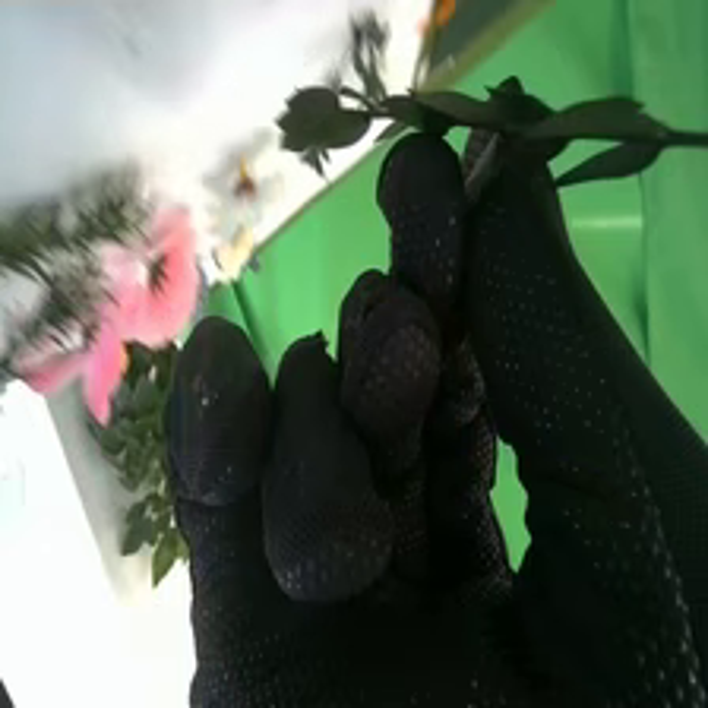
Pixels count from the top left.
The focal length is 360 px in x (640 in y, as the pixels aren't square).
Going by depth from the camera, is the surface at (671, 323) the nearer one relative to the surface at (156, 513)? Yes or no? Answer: Yes
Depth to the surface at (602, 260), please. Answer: 1.22 metres
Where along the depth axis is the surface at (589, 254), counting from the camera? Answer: 1.22 metres
